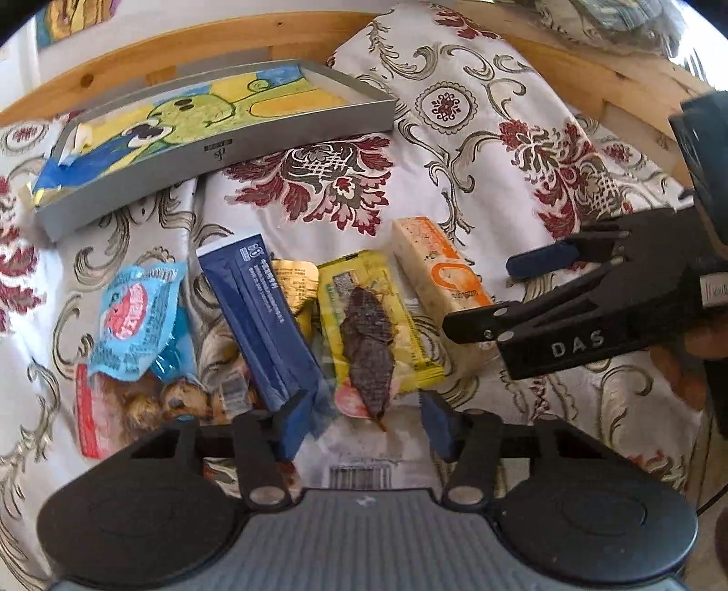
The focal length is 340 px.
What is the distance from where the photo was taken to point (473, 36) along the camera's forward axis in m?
0.305

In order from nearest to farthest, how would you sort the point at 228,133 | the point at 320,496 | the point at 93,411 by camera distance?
the point at 320,496
the point at 93,411
the point at 228,133

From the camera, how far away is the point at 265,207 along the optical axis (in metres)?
0.244

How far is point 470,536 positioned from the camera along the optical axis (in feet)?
0.157

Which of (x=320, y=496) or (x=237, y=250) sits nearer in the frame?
(x=320, y=496)

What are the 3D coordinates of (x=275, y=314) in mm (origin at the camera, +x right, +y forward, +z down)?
(-52, 185, 0)

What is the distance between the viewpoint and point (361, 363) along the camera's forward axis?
162 mm

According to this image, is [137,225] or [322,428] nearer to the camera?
[322,428]

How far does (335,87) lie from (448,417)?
42.1 centimetres

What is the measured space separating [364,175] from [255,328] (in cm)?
16.2

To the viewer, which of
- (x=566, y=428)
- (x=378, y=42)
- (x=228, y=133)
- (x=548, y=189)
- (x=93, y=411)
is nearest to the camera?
(x=566, y=428)

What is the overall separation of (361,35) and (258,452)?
1.661ft

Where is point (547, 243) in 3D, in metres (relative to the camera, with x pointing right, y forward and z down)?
(0.146, 0.241, -0.058)

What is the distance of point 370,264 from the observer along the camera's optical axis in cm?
22.1

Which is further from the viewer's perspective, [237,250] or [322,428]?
[237,250]

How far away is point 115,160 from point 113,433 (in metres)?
0.275

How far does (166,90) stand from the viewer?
320mm

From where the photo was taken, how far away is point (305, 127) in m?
0.258

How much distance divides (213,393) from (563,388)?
0.716 ft

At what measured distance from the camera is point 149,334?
161 millimetres

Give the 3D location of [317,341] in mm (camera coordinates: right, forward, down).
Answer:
(-29, 195, 15)

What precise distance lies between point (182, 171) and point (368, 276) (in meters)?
0.174

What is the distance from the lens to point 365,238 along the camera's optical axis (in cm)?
26.0
